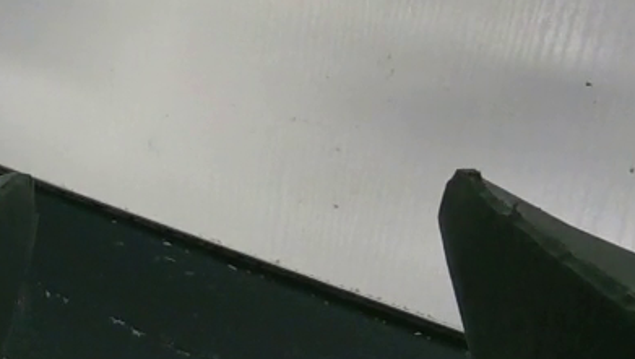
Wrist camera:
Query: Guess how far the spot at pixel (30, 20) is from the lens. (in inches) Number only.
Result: 16.6
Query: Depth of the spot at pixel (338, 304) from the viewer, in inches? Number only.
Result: 14.7
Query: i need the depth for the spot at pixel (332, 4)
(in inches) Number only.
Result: 13.5
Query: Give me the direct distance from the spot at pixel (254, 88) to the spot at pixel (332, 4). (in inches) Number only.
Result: 2.4
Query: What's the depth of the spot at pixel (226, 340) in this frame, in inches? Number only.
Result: 16.0
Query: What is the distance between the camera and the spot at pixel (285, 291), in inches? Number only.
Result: 15.1
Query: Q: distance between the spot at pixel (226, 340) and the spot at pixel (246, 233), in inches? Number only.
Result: 2.6
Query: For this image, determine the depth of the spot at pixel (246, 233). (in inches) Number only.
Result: 15.2
